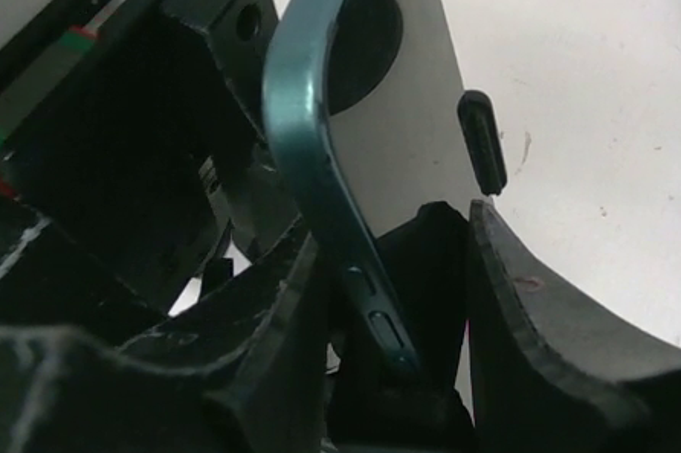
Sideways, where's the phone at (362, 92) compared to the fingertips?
0.6 cm left
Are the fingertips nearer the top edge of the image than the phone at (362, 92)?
no
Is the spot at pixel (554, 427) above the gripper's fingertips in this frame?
no
